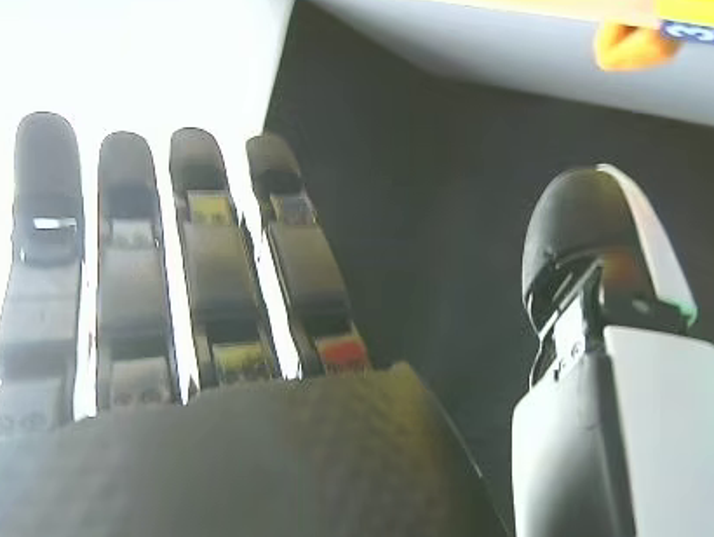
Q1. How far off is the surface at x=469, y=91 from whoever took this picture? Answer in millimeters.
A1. About 783 millimeters

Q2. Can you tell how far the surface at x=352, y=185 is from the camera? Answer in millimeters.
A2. About 731 millimeters

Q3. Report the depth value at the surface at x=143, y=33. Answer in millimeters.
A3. About 437 millimeters

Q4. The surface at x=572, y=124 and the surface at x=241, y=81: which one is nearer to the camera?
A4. The surface at x=241, y=81

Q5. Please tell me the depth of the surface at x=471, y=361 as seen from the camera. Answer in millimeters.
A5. About 837 millimeters

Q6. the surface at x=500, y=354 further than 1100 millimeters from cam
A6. Nope

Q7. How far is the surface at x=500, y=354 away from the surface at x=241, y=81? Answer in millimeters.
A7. About 539 millimeters

